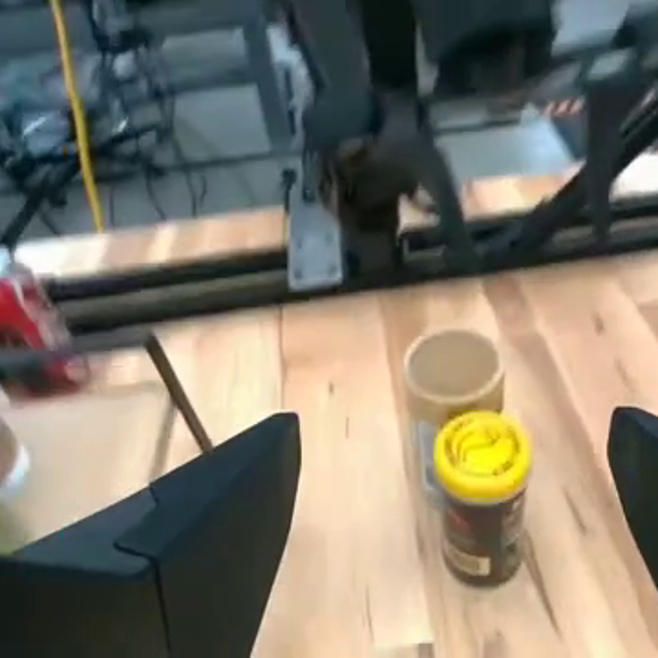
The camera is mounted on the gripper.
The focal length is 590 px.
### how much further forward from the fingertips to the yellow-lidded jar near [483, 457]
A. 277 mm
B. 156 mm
B

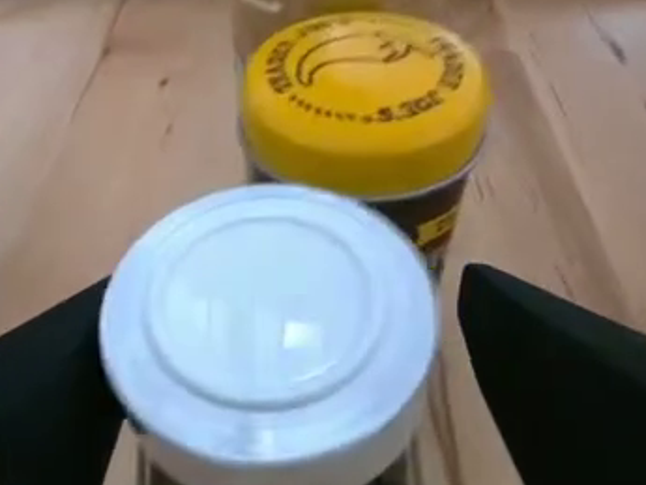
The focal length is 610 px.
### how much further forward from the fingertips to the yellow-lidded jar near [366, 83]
14 mm

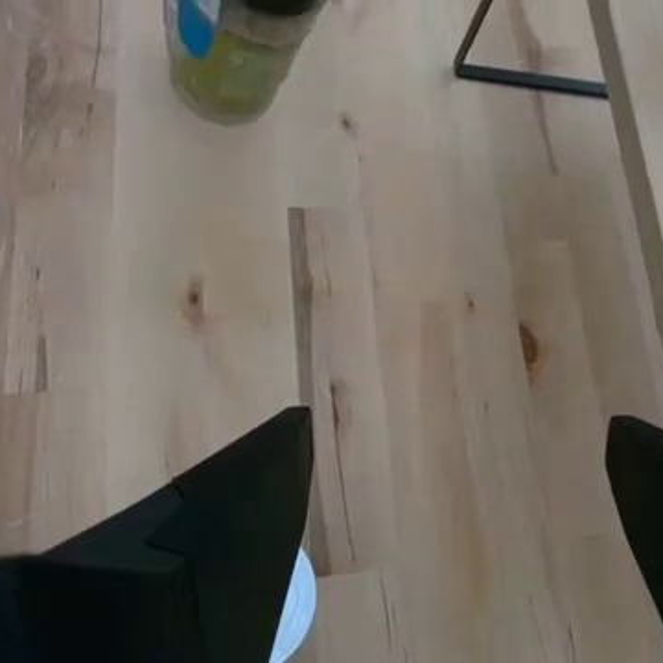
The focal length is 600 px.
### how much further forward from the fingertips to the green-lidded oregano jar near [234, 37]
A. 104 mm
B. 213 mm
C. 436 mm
B

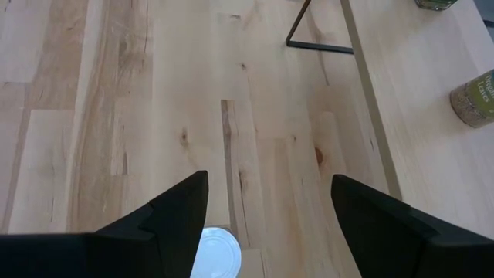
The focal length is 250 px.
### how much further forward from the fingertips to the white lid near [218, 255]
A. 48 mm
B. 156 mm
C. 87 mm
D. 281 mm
A

